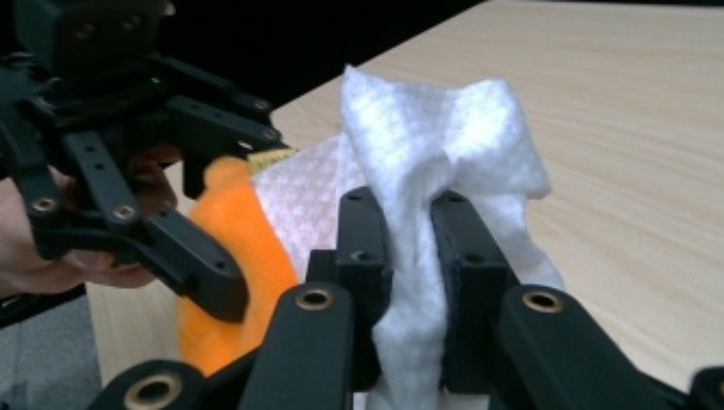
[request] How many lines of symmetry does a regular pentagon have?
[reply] A regular pentagon has five lines of symmetry.
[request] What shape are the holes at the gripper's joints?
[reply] Round, like small rings
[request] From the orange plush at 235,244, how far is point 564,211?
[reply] Roughly 0.22 m
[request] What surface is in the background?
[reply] A light wood-grain tabletop
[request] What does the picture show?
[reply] A black gripper pinches a white textured cloth over a light wooden table, while another black gripper beside it is at a soft orange object.
